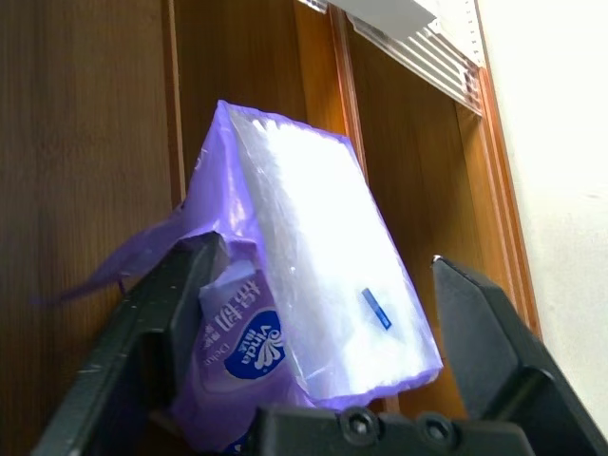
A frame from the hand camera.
Depth of pixel (x=555, y=397) from the viewer in centimetres? A rough figure will do. Spell it out.
seven centimetres
Estimate how far from the lens pixel (x=234, y=169) is. (in centimetres) A rough figure will do. Spell it out.
eleven centimetres
Which is the far one, pixel (x=519, y=392) or pixel (x=420, y=346)?
pixel (x=420, y=346)
